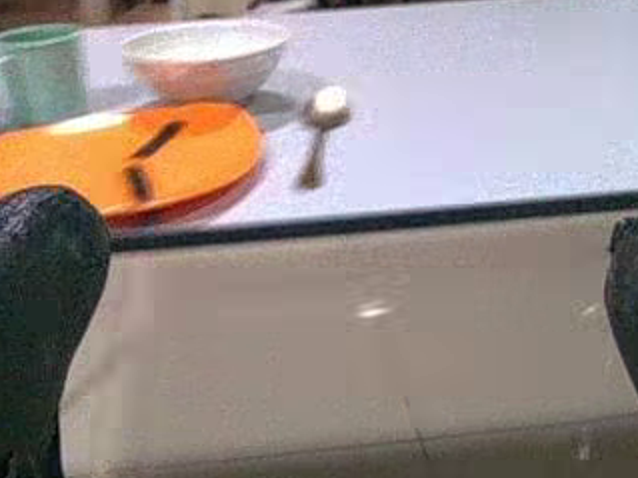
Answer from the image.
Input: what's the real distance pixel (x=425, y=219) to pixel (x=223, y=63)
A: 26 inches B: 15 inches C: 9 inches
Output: C
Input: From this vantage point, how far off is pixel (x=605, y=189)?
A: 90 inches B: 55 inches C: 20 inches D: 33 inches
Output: C
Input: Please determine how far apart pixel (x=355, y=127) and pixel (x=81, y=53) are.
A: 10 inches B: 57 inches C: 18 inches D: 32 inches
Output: A
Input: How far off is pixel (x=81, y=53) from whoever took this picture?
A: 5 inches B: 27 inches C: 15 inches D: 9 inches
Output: B
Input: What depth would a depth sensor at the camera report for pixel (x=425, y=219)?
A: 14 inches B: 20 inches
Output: B
